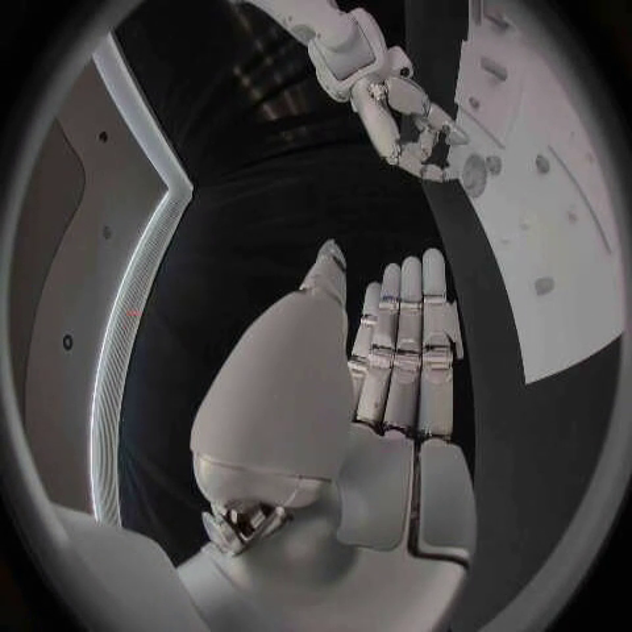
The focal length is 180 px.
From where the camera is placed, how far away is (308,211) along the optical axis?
0.954m

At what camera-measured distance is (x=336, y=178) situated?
3.446 feet

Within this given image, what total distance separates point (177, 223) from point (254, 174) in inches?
29.28

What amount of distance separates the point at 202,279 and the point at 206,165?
1.099 metres

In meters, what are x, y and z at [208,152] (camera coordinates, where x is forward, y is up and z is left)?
(1.163, 1.198, 0.999)

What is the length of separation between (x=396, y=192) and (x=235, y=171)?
4.445 ft

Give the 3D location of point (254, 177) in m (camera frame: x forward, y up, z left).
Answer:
(1.196, 0.889, 0.510)

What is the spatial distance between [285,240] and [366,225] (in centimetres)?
43.2

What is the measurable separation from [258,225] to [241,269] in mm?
258

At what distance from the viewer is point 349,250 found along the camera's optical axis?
822mm

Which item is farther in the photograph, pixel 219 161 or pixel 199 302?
pixel 219 161

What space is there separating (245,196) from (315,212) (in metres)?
0.573

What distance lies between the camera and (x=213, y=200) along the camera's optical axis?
117.4 centimetres

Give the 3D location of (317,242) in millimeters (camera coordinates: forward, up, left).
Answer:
(855, 295, 7)

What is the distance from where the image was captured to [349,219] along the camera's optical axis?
900 millimetres

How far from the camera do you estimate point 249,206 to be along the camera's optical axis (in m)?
1.055

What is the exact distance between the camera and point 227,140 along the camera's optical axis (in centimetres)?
114.2

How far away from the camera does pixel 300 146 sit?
125.8cm

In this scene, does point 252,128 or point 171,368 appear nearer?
point 171,368

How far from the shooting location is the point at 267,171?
3.927 ft

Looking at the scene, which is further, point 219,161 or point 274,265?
point 219,161
